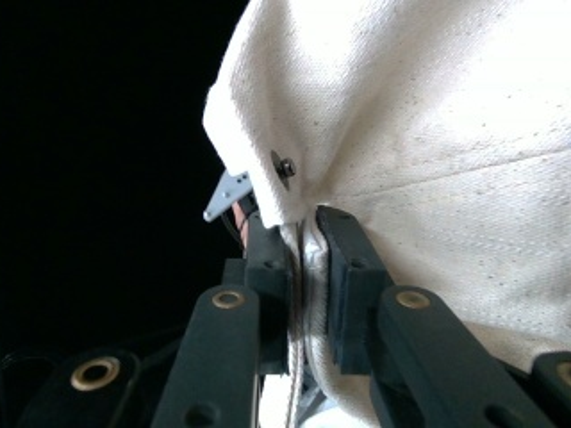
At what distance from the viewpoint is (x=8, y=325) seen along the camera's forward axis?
1.07 m

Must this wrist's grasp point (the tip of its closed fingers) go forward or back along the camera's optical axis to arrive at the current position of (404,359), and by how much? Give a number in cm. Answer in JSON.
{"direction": "back", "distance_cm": 4.7}

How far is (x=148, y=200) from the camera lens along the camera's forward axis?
114.1cm

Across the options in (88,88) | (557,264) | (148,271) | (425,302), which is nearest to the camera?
(425,302)

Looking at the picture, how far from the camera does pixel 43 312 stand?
109.6 cm

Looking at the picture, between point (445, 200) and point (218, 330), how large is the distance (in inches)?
5.08

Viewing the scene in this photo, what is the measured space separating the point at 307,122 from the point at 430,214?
0.07m

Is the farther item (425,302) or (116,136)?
(116,136)

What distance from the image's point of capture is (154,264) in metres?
1.21

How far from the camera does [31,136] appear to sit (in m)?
0.94

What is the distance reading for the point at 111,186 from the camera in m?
1.07

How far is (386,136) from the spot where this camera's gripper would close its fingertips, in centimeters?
7.6

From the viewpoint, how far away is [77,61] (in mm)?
935

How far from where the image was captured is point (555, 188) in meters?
0.16

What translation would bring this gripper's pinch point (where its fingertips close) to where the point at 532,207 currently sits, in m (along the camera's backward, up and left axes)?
(-0.048, 0.011, -0.096)

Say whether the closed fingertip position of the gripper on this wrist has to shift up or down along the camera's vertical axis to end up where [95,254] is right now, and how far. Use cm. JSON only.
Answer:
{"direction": "down", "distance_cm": 11.0}

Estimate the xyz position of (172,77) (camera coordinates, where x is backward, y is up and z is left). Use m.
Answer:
(-1.057, 0.379, 0.315)

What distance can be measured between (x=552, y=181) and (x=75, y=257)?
118.4cm

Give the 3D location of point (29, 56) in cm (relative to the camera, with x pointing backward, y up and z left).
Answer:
(-88.2, 37.6, 60.9)

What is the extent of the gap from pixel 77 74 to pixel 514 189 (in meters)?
1.05

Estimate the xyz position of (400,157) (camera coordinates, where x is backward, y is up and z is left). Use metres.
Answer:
(-0.165, 0.024, -0.048)

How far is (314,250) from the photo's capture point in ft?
0.30

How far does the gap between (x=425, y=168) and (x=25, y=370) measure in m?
1.33

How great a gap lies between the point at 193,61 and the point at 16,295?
2.728 feet

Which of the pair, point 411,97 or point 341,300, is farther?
point 411,97

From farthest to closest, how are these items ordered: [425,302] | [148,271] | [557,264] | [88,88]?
1. [148,271]
2. [88,88]
3. [557,264]
4. [425,302]

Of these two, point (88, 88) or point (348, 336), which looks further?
point (88, 88)
